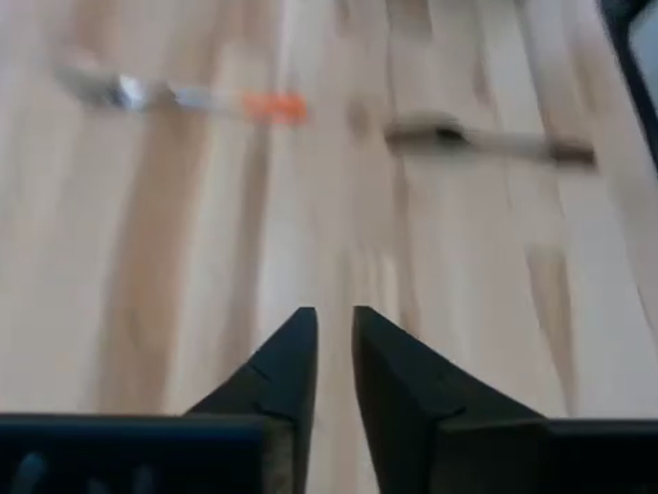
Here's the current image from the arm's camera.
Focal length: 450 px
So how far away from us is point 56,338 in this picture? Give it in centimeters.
22.8 cm
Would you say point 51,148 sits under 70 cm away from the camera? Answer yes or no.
yes
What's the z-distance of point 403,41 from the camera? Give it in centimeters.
38.4 cm
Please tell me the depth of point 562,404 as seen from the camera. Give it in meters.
0.273 m
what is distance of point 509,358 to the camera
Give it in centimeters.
27.8 cm
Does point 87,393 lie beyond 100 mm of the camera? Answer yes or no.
yes
